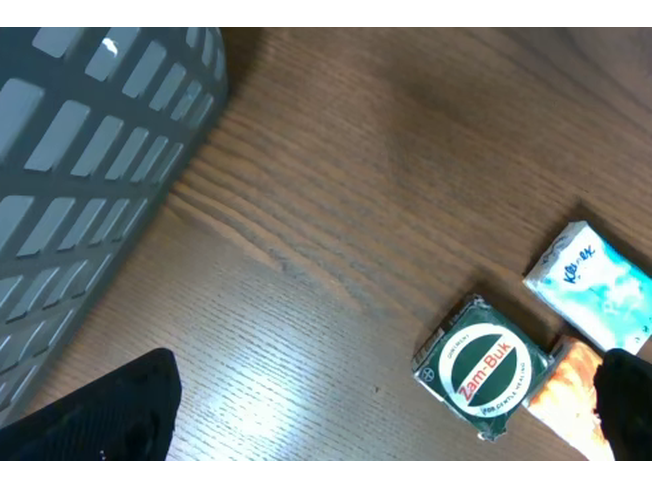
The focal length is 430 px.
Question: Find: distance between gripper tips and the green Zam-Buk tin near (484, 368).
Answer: approx. 184 millimeters

